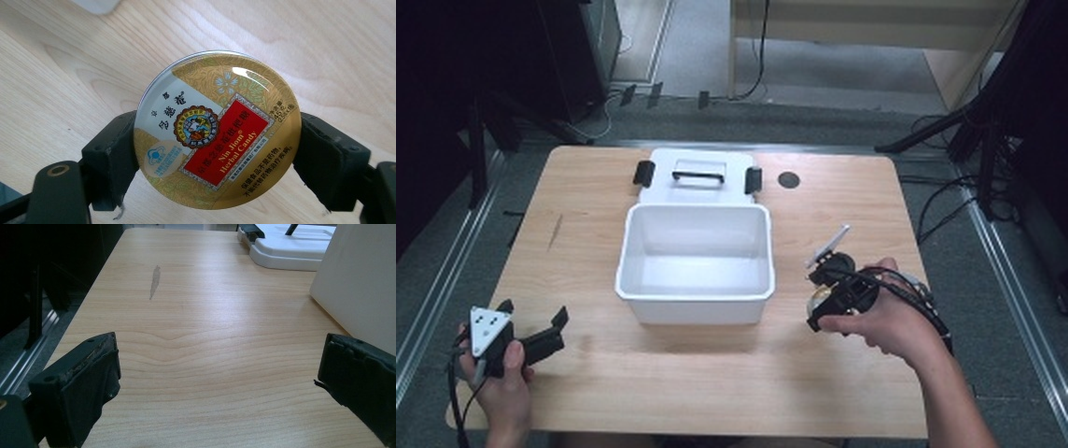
[request] I need to know: is the round candy tin at (x=217, y=128) nearer the camera than the spot at (x=343, y=30) is?
[reply] Yep.
[request] Tell me how far into the scene the spot at (x=305, y=85) sits, measured from the camera.
[reply] The spot at (x=305, y=85) sits about 7.0 inches away.
[request] Figure out the depth difference between the spot at (x=289, y=186) and the closer spot at (x=172, y=139)
[reply] The spot at (x=289, y=186) is farther by 4.7 inches.
[request] How far into the scene is the spot at (x=323, y=53), counting from the camera?
[reply] Approximately 6.8 inches.
[request] At what distance from the camera does the spot at (x=235, y=116) appear?
[reply] Approximately 2.8 inches.
[request] Is the spot at (x=138, y=72) nearer than 3 inches to the camera or not?
[reply] Nope.
